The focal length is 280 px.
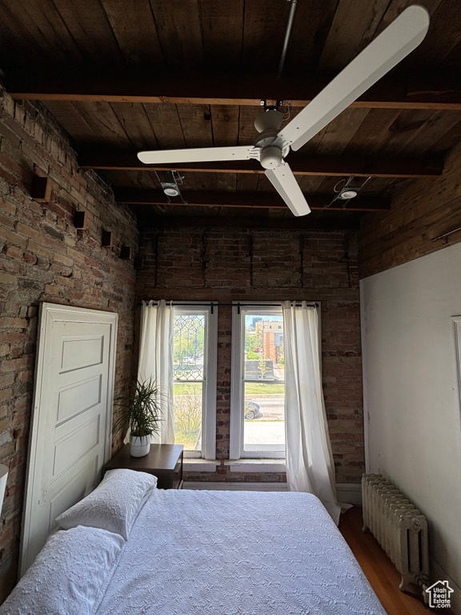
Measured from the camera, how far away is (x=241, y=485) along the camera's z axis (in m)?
3.09

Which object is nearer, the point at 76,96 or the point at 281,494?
the point at 76,96

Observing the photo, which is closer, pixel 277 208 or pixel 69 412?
pixel 69 412

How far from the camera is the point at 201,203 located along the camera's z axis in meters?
2.62

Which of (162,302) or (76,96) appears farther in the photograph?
(162,302)

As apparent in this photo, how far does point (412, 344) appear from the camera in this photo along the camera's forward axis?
235 centimetres

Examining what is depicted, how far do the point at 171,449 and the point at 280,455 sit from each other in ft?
4.21

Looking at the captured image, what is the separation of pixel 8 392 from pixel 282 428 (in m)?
2.73

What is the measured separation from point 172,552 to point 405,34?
2392 mm

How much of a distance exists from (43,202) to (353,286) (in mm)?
3088

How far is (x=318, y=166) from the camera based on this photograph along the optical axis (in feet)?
6.64

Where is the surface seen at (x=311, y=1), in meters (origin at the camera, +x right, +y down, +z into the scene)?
(0.32, -1.20, 1.09)

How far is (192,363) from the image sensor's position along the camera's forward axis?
10.7 ft

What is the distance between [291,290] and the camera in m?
3.32

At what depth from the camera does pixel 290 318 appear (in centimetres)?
318

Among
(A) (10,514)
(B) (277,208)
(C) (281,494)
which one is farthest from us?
(B) (277,208)

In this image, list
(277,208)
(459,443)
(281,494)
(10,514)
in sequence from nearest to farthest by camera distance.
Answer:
(10,514) < (459,443) < (281,494) < (277,208)

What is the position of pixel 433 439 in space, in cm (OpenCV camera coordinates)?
(153, 99, 209)

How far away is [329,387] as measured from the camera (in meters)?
3.21

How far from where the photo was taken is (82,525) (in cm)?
163

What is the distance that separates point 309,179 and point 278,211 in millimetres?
635

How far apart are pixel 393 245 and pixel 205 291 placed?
2.00 m

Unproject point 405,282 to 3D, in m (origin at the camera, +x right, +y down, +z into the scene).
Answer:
(1.54, -0.22, 2.45)
